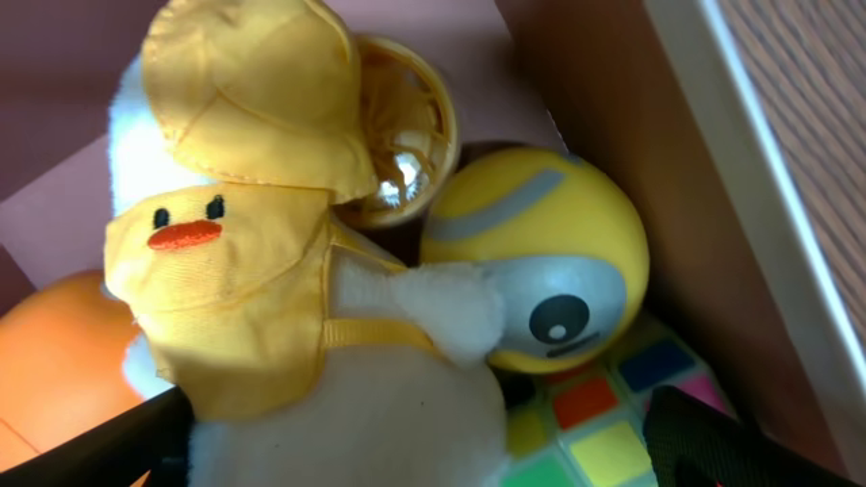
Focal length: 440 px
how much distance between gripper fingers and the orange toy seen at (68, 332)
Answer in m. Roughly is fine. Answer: The distance separating the orange toy seen at (68, 332) from the fingertips is 0.09 metres.
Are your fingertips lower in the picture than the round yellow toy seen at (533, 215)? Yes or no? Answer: Yes.
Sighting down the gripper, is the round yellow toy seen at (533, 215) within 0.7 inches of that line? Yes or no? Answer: No
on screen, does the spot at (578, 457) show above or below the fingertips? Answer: In the photo, the spot at (578, 457) is below the fingertips.
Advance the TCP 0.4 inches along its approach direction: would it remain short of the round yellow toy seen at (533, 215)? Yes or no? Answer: Yes
